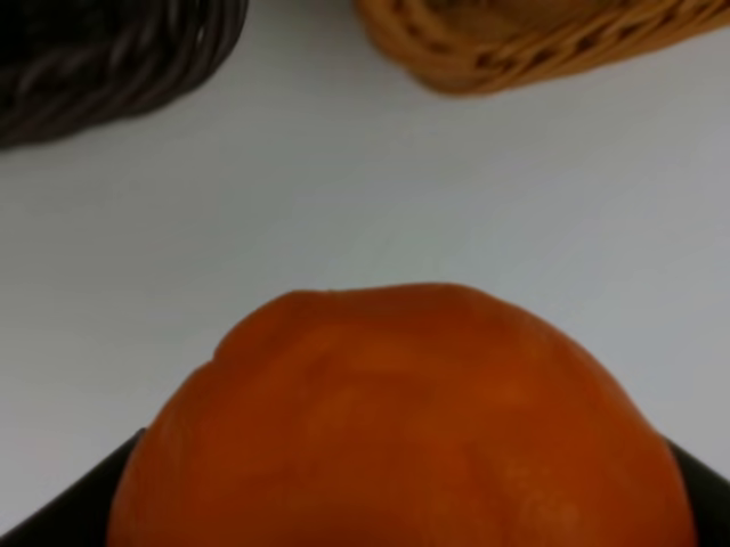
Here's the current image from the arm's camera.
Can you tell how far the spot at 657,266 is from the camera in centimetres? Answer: 26.0 centimetres
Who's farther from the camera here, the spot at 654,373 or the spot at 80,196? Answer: the spot at 654,373
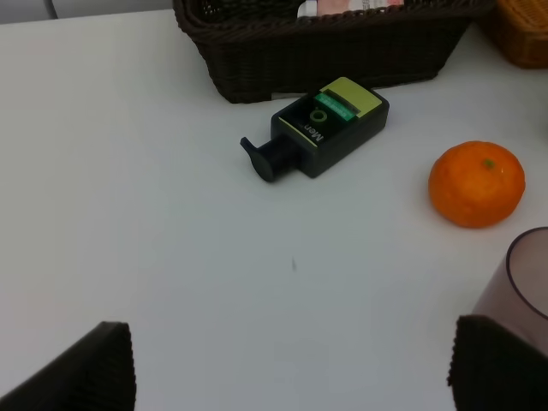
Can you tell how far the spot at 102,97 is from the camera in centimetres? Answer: 54.2 centimetres
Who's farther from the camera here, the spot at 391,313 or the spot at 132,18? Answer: the spot at 132,18
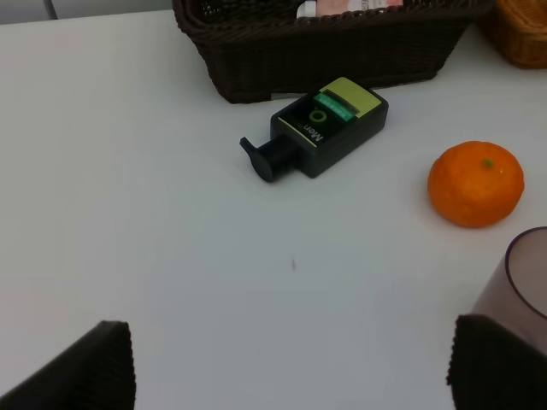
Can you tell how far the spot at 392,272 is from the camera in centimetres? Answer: 41.1 centimetres
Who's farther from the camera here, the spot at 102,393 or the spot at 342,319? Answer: the spot at 342,319
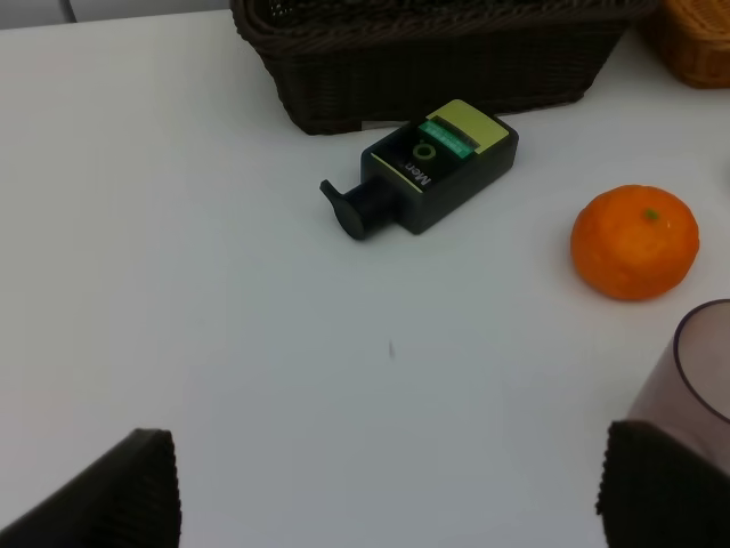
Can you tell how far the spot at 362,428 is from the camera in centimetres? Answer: 38.4 centimetres
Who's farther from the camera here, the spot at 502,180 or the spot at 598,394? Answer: the spot at 502,180
